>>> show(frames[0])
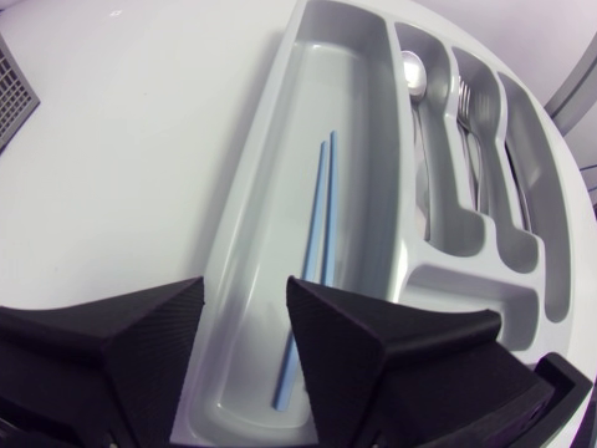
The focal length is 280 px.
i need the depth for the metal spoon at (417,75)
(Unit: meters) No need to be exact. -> It's 0.23 m away.
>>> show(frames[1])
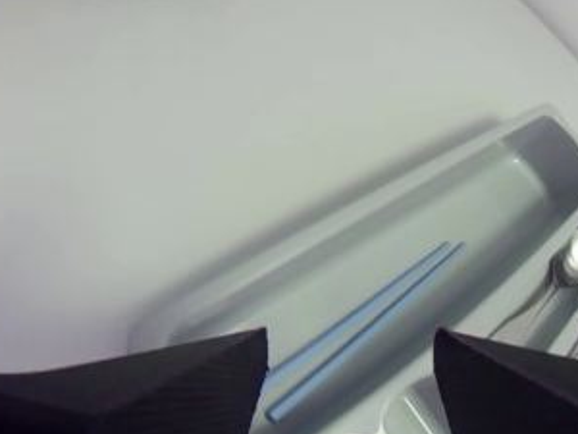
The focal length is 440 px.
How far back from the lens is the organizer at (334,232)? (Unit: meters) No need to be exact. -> Roughly 0.21 m.
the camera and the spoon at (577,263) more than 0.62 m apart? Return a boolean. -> false
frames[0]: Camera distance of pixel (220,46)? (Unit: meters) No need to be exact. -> The depth is 0.24 m.
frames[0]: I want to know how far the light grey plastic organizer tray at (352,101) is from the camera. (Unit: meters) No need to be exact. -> 0.23 m, roughly.
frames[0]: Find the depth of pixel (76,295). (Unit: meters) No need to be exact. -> It's roughly 0.13 m from the lens.
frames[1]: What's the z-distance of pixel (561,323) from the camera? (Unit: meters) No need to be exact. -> Roughly 0.26 m from the viewpoint.
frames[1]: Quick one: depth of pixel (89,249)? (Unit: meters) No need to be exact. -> Looks like 0.22 m.
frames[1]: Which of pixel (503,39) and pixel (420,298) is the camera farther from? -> Pixel (503,39) is farther.
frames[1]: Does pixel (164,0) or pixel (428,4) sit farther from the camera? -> Pixel (428,4) is further.
